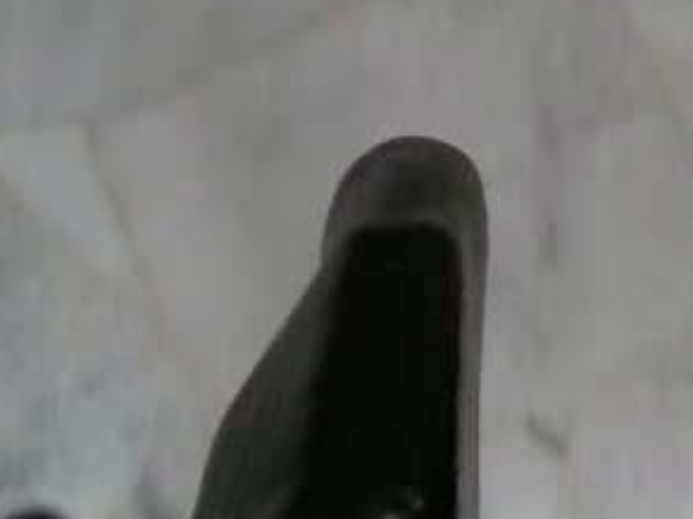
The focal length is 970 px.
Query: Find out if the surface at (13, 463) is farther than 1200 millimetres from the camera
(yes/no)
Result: No
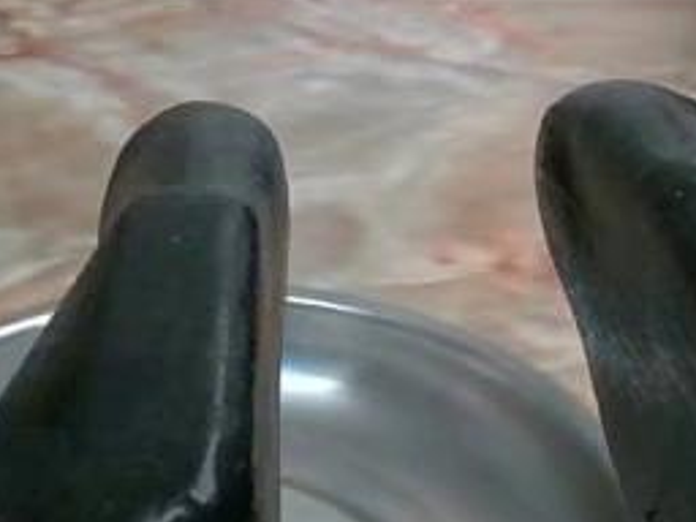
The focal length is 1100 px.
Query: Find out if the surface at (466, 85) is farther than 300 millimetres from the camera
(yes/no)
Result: Yes
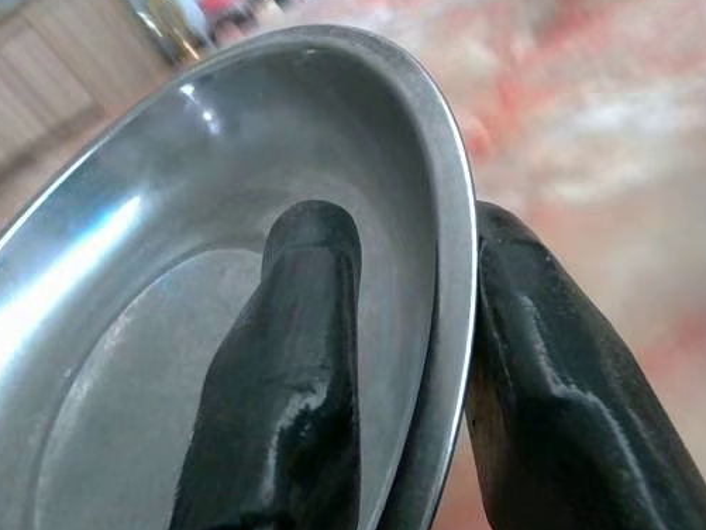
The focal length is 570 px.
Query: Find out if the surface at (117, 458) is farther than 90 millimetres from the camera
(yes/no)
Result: Yes
